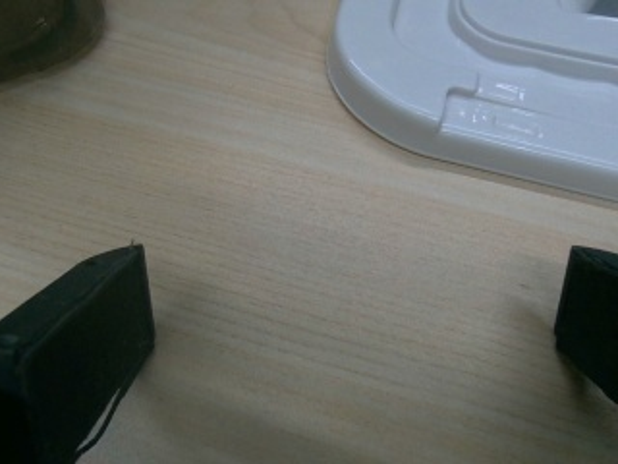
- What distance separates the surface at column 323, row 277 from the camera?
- around 10.3 cm
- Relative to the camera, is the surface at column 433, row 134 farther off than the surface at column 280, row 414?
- yes
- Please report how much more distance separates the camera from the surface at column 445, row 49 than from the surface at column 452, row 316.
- around 2.8 cm
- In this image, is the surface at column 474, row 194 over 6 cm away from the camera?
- yes
